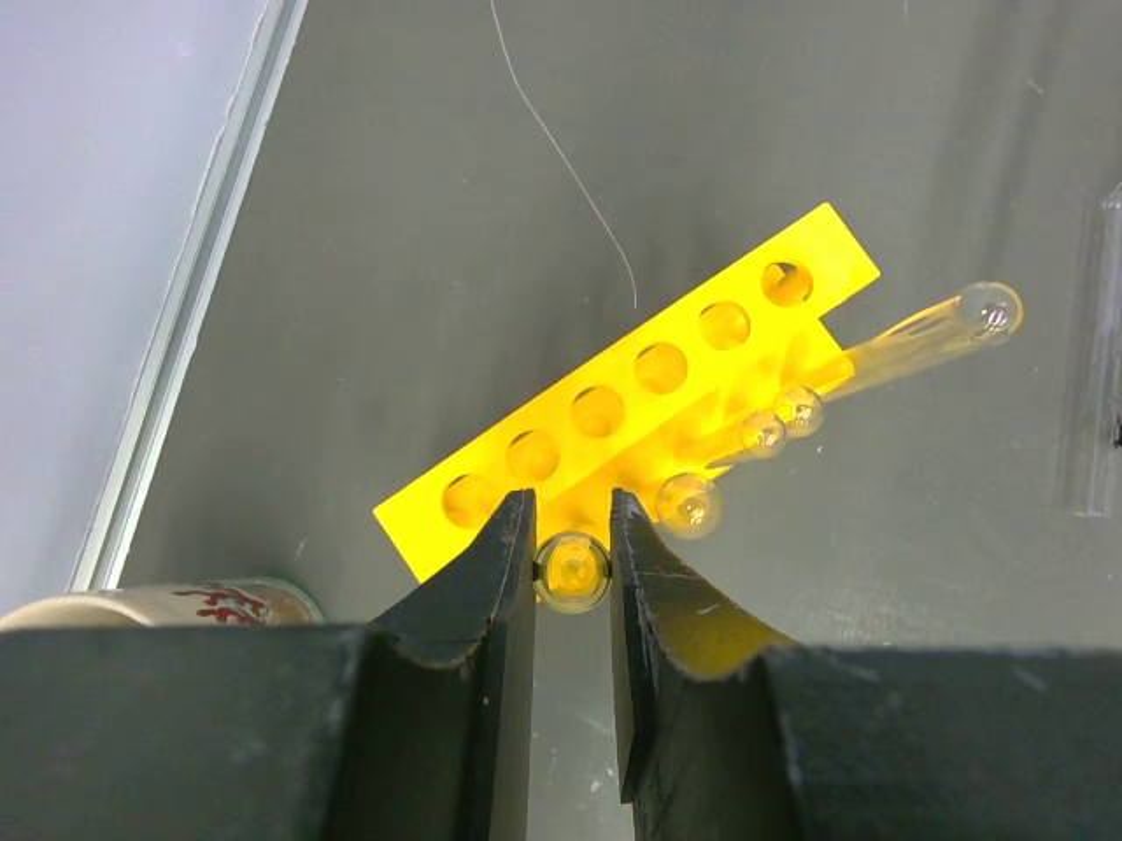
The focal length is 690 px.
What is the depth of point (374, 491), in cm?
36.9
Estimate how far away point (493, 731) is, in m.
0.060
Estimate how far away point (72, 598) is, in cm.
23.0
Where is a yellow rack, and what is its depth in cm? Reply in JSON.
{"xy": [596, 412], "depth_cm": 27.8}
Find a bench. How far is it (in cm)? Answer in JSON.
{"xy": [791, 141], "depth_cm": 38.4}
